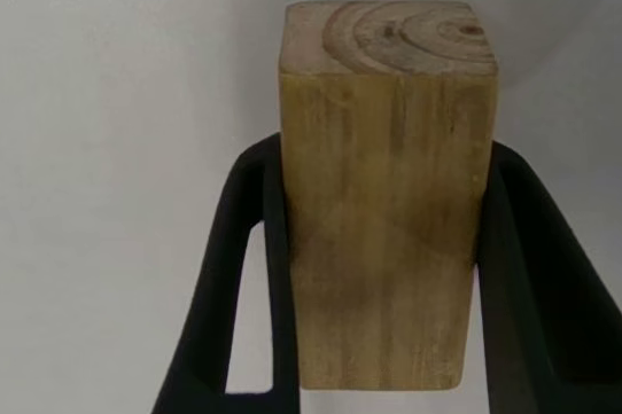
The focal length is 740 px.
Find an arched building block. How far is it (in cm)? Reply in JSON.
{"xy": [386, 205], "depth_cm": 10.2}
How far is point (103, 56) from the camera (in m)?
0.140
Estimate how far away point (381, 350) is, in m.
0.116
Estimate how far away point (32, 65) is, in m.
0.143
